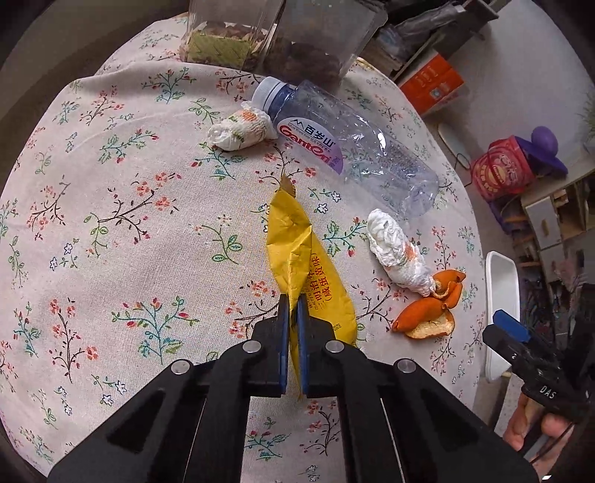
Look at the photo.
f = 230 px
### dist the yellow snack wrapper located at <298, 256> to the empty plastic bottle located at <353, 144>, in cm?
10.2 cm

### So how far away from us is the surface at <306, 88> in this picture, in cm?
14.8 cm

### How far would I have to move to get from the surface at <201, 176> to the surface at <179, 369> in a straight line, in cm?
13.3 cm

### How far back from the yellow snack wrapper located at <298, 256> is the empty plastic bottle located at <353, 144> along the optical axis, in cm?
3.9 cm

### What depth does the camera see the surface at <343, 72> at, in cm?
21.3 cm

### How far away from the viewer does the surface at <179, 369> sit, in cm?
6.3 cm

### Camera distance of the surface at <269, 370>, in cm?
7.0 cm

